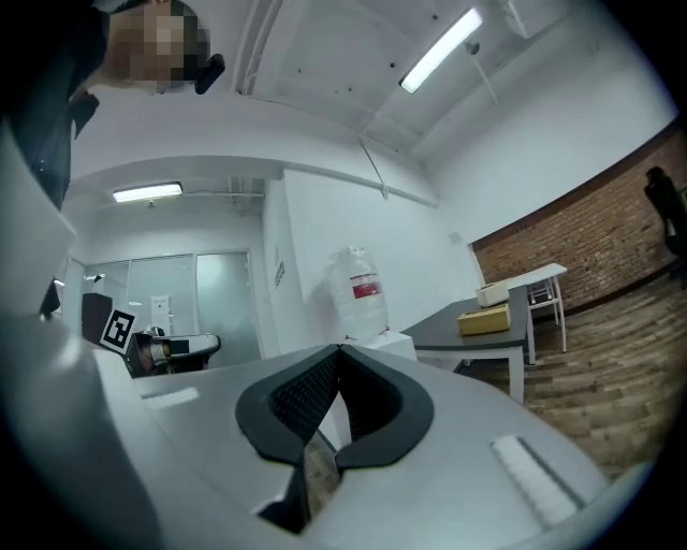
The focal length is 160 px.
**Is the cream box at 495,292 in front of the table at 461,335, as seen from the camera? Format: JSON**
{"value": false}

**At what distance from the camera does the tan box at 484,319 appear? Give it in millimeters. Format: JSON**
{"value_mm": 528}

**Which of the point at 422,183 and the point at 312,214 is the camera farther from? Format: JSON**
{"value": "point at 422,183"}

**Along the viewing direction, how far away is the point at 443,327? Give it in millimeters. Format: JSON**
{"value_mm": 835}

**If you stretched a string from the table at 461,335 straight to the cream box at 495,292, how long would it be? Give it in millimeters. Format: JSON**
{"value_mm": 486}

